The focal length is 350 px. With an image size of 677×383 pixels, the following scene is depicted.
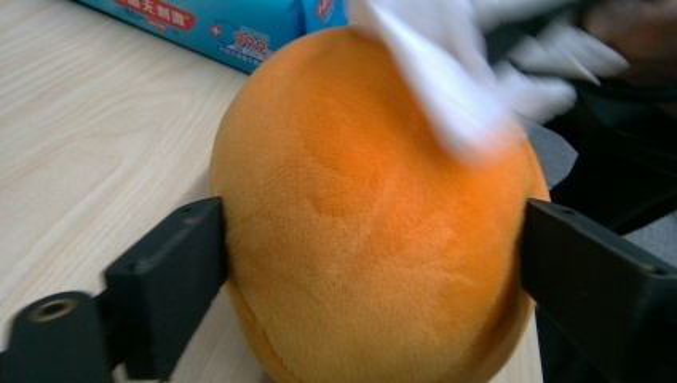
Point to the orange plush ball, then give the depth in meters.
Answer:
(368, 216), 0.079 meters

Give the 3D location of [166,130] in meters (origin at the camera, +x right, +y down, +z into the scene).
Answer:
(-0.095, -0.034, 0.192)

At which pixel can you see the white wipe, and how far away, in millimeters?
(447, 72), 80 millimeters

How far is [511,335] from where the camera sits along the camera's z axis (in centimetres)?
9.0

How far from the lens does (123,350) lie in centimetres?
6.1

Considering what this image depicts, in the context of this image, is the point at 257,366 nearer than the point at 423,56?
No

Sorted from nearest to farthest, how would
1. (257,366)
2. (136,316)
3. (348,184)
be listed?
(136,316) < (348,184) < (257,366)

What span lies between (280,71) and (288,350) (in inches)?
2.82

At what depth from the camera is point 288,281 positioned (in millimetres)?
80

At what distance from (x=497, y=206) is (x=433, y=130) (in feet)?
0.081

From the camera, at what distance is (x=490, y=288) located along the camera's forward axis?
3.23 inches

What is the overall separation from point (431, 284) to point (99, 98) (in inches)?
8.06

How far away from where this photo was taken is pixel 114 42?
22.2 cm

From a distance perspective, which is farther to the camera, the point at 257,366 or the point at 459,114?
the point at 257,366

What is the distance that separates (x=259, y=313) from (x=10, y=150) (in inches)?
6.21

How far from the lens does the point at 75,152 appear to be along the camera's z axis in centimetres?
16.7

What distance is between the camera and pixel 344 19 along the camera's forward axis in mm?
273

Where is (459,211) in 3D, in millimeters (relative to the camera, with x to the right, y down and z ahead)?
(28, 5, 81)

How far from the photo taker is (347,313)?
0.247 feet

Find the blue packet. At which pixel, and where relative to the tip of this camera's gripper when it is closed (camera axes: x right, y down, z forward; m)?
(241,24), offset (-0.069, -0.110, 0.098)
